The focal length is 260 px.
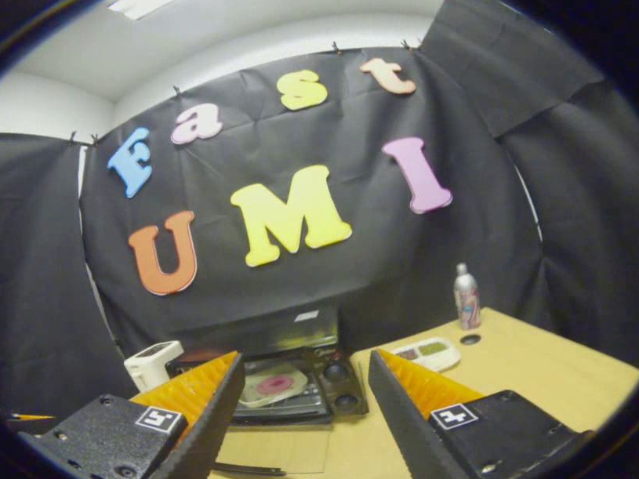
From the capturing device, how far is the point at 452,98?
84.3 centimetres

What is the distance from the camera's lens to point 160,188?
2.702 ft

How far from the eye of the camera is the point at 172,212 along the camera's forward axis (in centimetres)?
82.9

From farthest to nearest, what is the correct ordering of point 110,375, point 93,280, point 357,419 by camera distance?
point 93,280 → point 110,375 → point 357,419

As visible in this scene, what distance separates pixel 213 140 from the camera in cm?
88.1

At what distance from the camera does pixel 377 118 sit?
849mm

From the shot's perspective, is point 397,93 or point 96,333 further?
point 397,93

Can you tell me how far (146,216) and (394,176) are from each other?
0.94 meters

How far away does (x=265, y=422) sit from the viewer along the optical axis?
1.119ft

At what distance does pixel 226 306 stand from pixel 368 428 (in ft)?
2.08

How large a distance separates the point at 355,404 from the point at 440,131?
1.02 meters

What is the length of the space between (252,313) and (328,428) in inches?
20.32

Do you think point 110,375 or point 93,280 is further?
point 93,280

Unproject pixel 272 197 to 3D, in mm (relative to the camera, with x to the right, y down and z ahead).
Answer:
(-157, -164, 835)

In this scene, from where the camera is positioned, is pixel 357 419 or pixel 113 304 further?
pixel 113 304

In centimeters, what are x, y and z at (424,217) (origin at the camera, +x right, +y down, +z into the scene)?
(34.9, -8.7, 78.6)

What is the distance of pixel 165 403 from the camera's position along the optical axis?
0.07 meters

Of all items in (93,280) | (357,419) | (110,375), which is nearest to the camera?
(357,419)

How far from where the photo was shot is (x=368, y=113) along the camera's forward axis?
853 mm

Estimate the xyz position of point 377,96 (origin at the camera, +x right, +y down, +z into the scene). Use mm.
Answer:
(249, -674, 864)

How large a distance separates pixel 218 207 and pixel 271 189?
20.4 centimetres

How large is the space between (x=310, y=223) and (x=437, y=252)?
0.44 meters

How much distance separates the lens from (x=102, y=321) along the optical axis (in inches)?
25.96
